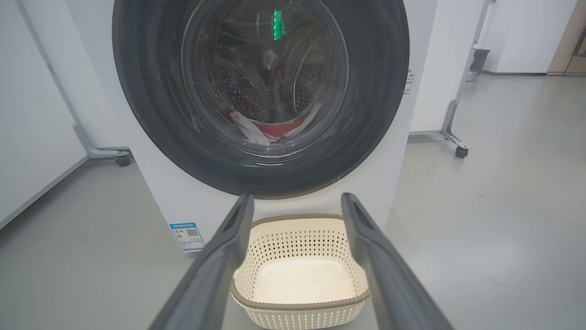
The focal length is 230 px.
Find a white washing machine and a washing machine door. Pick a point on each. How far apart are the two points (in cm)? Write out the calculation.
White washing machine: at (183, 206), depth ≈ 47.2 cm
Washing machine door: at (376, 91), depth ≈ 35.1 cm
Gap in the image plane ≈ 41.6 cm
Depth gap = 47.2 − 35.1 = 12.1 cm
Distance = √(gap in the image plane² + depth gap²) = √(41.6² + 12.1²) = 43.3 cm
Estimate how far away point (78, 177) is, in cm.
79.6
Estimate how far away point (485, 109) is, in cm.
141.1
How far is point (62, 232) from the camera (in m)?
0.589
